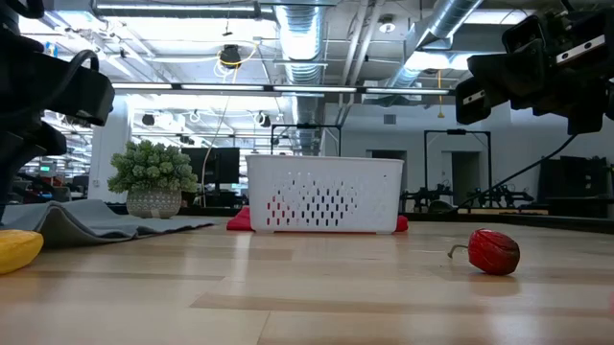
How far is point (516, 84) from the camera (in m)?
0.349
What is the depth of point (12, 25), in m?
0.227
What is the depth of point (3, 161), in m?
0.229
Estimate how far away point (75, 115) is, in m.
0.259
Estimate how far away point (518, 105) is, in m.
0.391
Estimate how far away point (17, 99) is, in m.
0.221
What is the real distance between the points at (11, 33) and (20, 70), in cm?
3.3
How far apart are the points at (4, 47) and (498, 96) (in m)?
0.461
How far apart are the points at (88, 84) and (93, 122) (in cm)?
4.8
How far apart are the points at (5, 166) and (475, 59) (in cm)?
43.8
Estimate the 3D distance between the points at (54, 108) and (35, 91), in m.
0.040
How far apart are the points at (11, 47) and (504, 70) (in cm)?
43.9
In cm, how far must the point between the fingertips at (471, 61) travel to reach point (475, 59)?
0.6
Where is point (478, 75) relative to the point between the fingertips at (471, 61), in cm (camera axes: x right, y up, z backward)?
1.1, -1.3, -0.7
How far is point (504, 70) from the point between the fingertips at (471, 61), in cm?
3.5
